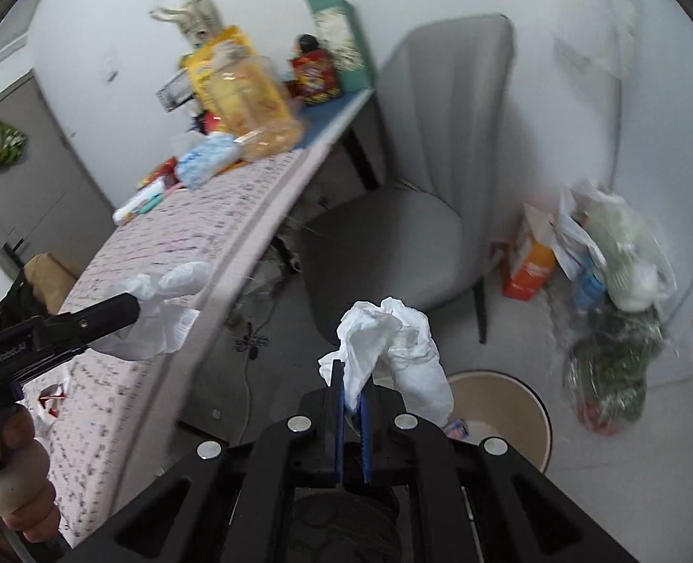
Depth reading at point x=289, y=453?
(1) 21.2 centimetres
(2) 6.5 centimetres
(3) 11.7 centimetres
(4) 38.3 centimetres
-> 2
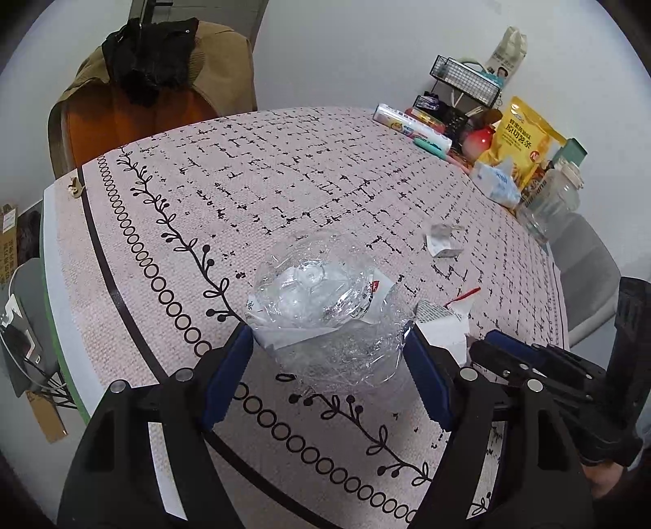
Depth reading at point x=374, y=308?
(1) 11.0 centimetres
(2) 23.6 centimetres
-> 1
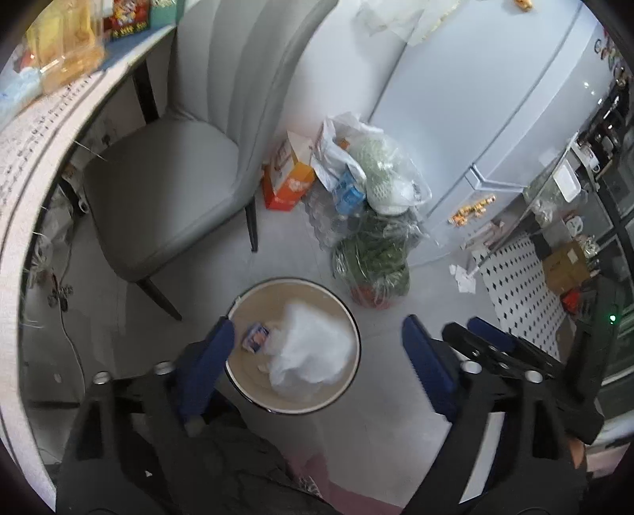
Depth reading at point x=493, y=306?
(1) 111.1 centimetres
(2) 217.1 centimetres
(3) 829.3 centimetres
(4) 424.3 centimetres
-> 1
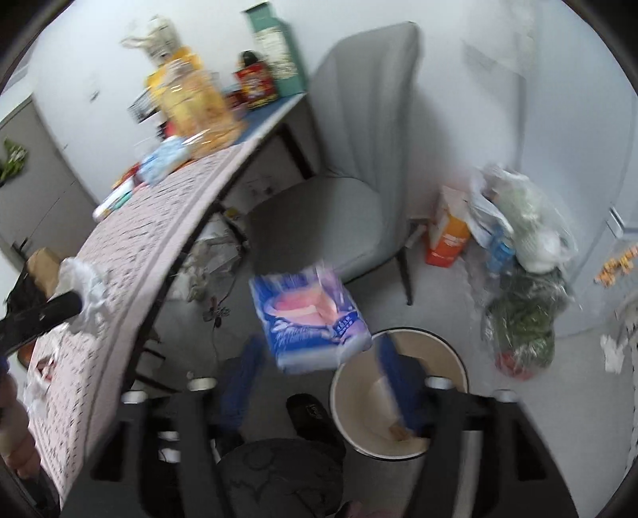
Depth reading at point x=141, y=170?
(1) 19.6 centimetres
(2) 40.3 centimetres
-> 2
